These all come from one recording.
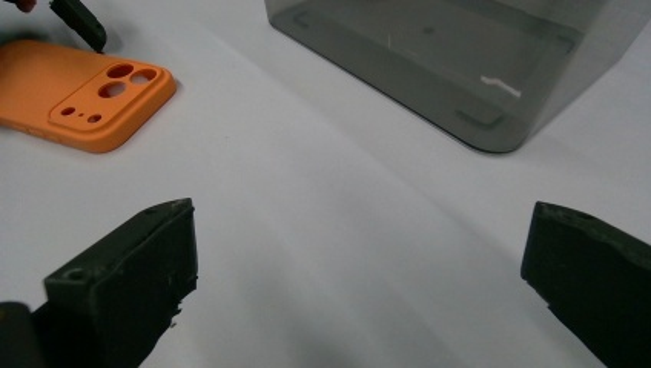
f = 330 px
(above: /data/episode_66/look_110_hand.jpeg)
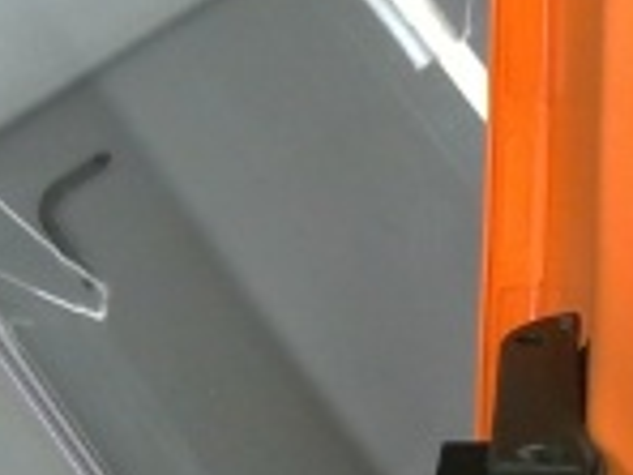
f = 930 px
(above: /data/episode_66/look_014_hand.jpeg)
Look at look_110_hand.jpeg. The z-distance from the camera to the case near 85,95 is 0.206 meters.
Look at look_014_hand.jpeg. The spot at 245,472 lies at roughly 0.186 meters from the camera.
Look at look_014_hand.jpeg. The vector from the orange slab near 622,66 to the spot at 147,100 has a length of 0.152 meters.
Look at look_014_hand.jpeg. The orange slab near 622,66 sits 0.073 meters from the camera.
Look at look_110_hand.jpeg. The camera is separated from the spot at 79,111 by 0.196 meters.
